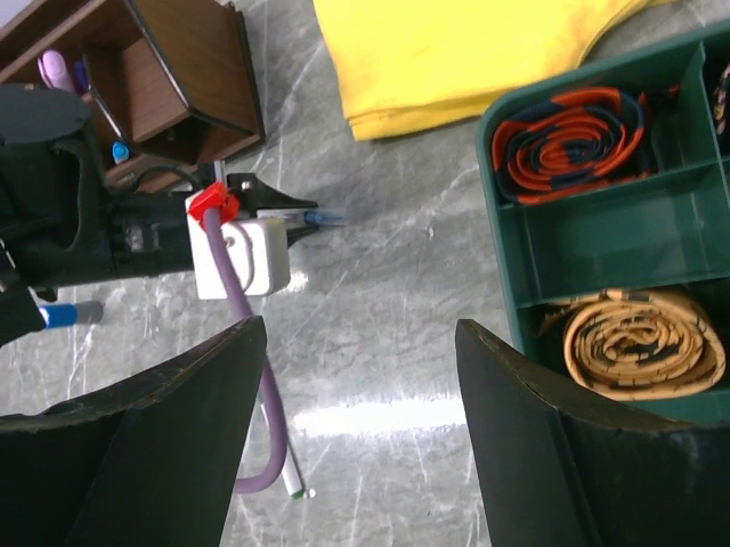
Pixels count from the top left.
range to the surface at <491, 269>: 34.5 centimeters
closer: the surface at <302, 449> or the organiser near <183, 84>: the organiser near <183, 84>
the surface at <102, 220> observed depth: 26.8 centimeters
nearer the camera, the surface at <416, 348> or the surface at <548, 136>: the surface at <548, 136>
